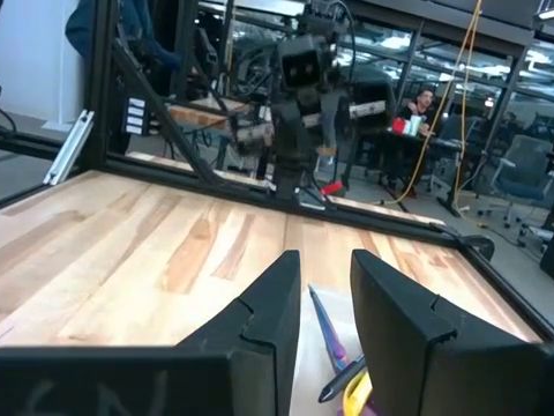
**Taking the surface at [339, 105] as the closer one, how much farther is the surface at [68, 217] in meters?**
about 0.13 m

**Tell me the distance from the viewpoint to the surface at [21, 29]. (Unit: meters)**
about 3.51 m

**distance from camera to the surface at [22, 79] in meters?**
about 3.64 m

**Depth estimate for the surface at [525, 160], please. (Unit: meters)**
about 3.51 m

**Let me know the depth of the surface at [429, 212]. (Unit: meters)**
about 3.75 m

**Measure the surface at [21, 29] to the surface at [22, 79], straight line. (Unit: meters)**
about 0.44 m

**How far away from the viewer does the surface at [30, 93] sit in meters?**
about 3.66 m

